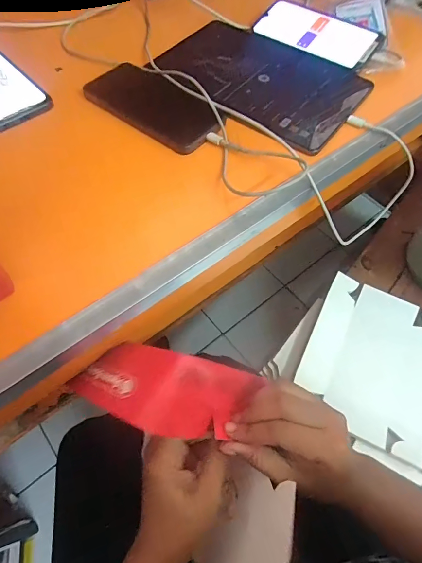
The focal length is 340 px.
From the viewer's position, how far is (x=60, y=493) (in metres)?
0.506

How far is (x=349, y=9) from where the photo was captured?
1.571ft

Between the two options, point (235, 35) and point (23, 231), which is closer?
point (23, 231)

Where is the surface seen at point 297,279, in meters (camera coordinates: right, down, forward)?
(0.315, -0.006, 1.234)

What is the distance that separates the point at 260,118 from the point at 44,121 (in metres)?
0.245

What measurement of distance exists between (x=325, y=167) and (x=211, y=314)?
0.837m

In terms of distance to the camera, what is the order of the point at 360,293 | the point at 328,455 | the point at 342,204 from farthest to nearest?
the point at 342,204 → the point at 360,293 → the point at 328,455

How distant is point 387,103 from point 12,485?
124.0cm

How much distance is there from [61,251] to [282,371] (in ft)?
1.387

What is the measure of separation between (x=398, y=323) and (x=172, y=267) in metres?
0.546

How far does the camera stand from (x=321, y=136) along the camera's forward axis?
0.378 m

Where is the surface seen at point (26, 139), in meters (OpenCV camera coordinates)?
(-0.201, -0.155, 0.372)

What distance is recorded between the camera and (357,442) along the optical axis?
21.78 inches

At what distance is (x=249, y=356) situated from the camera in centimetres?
112.3

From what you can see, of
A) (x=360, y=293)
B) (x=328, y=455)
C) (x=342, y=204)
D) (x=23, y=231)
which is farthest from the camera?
(x=342, y=204)

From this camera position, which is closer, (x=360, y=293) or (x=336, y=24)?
(x=336, y=24)

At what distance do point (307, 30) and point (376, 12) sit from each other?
9.5 centimetres

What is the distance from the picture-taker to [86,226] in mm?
391

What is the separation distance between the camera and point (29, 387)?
252mm

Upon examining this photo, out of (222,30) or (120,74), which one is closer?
(120,74)

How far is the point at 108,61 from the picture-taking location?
0.450 m

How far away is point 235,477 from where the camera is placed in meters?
0.320

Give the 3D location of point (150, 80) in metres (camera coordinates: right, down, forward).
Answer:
(-0.073, -0.245, 0.416)
